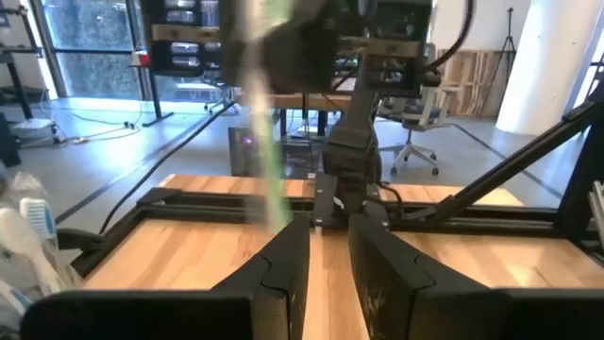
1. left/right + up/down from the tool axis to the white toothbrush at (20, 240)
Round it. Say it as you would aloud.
left by eighteen centimetres, down by five centimetres
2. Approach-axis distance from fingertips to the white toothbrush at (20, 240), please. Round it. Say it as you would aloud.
six centimetres
